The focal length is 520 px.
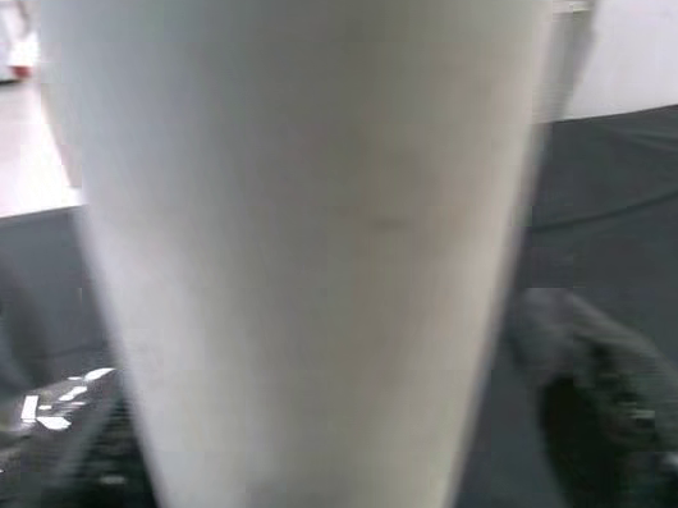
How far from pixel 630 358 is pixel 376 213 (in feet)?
0.14

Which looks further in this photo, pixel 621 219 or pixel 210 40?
pixel 621 219

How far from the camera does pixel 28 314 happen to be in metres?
0.31

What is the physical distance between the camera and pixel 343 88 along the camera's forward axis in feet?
0.15

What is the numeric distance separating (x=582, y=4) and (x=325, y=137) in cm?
78.5

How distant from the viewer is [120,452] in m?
0.06

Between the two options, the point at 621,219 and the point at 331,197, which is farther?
the point at 621,219

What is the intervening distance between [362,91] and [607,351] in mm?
50

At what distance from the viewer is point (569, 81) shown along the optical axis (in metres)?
0.74

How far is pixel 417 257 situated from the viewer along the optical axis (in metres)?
0.05

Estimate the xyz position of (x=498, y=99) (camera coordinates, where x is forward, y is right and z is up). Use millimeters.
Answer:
(52, 16, 15)

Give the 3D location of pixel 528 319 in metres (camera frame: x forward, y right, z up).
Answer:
(0.083, 0.030, -0.010)

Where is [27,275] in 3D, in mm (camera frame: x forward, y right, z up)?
(347, -212, -15)

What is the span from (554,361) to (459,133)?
0.04m

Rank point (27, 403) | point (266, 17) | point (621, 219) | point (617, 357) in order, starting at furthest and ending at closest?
point (621, 219) > point (27, 403) > point (617, 357) > point (266, 17)

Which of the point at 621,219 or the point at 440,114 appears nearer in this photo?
the point at 440,114

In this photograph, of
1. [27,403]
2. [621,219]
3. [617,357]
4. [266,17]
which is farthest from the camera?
[621,219]

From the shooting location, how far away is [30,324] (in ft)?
1.00

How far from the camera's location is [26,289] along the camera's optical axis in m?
0.34

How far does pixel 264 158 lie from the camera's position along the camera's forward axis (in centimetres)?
4.8

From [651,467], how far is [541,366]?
0.78 inches

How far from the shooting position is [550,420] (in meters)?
0.07
